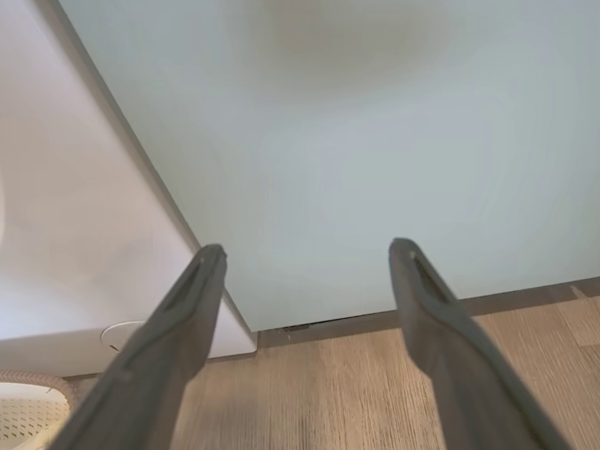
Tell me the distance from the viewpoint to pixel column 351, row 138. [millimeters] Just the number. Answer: 274
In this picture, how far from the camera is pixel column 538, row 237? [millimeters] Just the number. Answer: 368
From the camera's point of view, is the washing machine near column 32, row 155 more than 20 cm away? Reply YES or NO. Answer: YES.
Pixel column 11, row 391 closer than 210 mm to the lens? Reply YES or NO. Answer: NO.
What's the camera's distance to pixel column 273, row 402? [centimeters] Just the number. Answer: 49.1
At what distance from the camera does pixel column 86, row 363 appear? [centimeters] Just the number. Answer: 50.2
